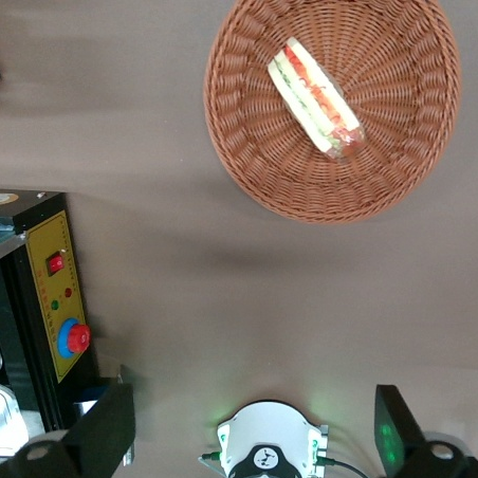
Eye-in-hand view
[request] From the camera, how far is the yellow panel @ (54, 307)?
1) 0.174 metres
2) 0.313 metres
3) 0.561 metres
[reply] 3) 0.561 metres
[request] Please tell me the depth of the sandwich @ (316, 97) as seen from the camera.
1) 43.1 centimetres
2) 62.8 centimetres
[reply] 1) 43.1 centimetres
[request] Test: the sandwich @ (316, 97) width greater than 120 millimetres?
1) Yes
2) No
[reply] 2) No
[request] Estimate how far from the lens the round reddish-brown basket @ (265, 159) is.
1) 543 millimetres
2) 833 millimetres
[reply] 1) 543 millimetres
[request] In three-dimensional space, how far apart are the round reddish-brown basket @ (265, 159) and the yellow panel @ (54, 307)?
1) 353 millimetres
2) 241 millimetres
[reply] 1) 353 millimetres
